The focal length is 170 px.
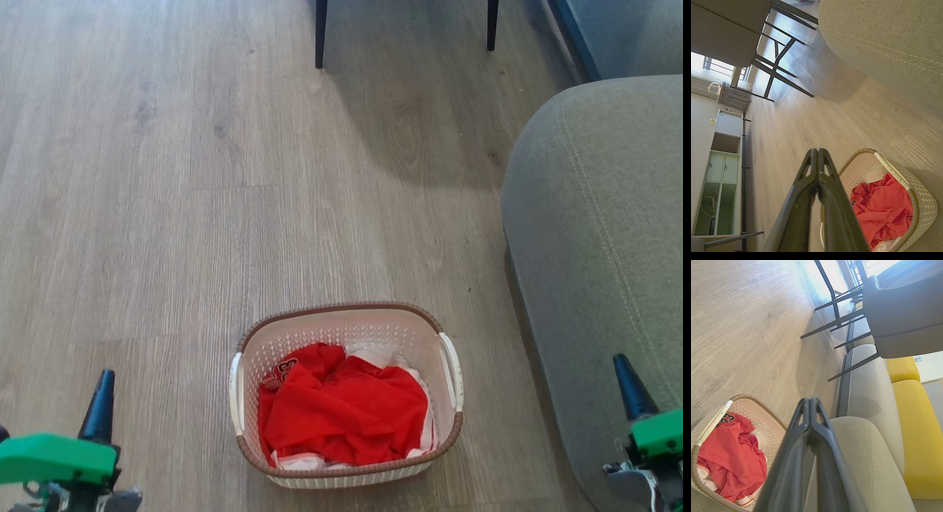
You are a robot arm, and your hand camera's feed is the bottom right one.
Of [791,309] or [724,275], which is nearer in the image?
[724,275]

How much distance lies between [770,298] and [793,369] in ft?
1.34

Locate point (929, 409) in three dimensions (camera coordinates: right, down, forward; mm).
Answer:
(1178, 240, 1804)

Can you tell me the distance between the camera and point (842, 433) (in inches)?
28.43

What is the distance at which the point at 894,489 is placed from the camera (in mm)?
618

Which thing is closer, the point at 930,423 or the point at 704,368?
the point at 704,368

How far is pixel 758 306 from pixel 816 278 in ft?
3.79

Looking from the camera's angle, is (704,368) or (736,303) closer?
(704,368)

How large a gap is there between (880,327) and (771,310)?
0.61 m

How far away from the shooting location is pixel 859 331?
2.06m

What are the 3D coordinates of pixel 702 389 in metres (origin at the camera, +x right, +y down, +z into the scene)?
(-0.333, 0.010, 0.483)

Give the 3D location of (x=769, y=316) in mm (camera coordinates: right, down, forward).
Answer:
(-243, -359, 862)

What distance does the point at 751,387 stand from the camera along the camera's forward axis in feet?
2.12

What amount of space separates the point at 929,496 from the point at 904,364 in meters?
1.44

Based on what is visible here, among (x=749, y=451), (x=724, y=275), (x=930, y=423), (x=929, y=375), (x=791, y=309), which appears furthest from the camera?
(x=929, y=375)

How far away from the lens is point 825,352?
4.572 ft

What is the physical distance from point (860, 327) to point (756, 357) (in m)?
1.74

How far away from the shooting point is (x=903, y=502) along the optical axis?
2.088 feet

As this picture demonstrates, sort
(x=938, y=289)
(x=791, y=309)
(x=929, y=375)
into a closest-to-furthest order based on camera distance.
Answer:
(x=938, y=289), (x=791, y=309), (x=929, y=375)

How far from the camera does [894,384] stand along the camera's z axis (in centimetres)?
207.8

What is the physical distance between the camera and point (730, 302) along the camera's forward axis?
663 mm

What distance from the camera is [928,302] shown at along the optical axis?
787 millimetres

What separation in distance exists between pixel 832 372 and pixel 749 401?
1031mm
